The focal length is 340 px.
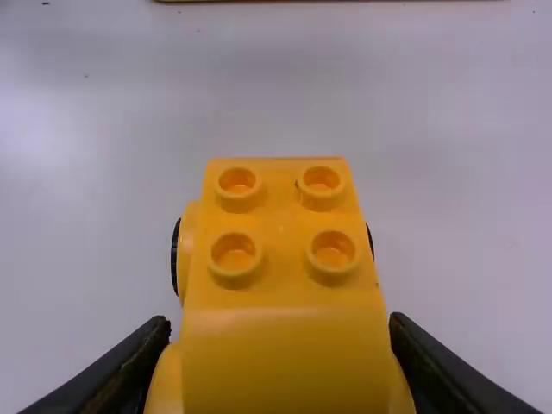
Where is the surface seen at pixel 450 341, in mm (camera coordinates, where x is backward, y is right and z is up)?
(-109, 56, -43)

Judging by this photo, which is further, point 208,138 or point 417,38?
point 417,38

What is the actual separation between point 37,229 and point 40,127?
0.267ft

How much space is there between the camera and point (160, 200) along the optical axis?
0.15m

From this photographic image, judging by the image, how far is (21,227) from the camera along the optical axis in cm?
14.3

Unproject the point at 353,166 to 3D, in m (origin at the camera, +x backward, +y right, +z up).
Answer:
(-0.167, 0.037, 0.022)

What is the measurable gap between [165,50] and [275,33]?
0.292 feet

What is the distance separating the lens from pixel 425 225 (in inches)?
5.57

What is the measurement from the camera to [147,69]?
23.5cm

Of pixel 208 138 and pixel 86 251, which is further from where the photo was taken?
pixel 208 138

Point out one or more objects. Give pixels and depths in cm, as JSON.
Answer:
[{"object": "car", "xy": [285, 289], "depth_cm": 6.1}]

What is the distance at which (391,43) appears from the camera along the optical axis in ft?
0.86

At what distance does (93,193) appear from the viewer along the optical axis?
0.510 feet

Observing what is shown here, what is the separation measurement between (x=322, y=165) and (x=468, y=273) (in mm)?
85

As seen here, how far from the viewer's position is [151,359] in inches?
3.15

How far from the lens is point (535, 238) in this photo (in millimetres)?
137

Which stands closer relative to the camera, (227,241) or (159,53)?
(227,241)

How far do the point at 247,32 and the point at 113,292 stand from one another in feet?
0.78
